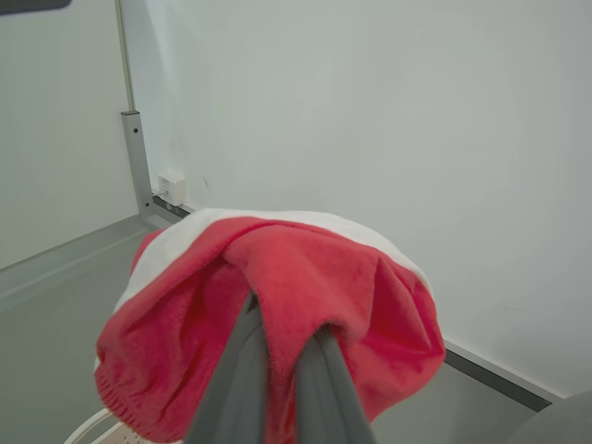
Q: Which of these two is further from the camera: pixel column 290, row 101, pixel column 486, row 189?
A: Pixel column 290, row 101.
Q: Which of these two is further from the camera: pixel column 536, row 343, pixel column 58, row 427?
A: Pixel column 536, row 343.
Q: Which of these two is further from the camera: pixel column 429, row 24, pixel column 66, row 219?
A: Pixel column 66, row 219.
Q: Judge whether pixel column 49, row 28 lies more than 100 centimetres away from the camera.
A: Nope.
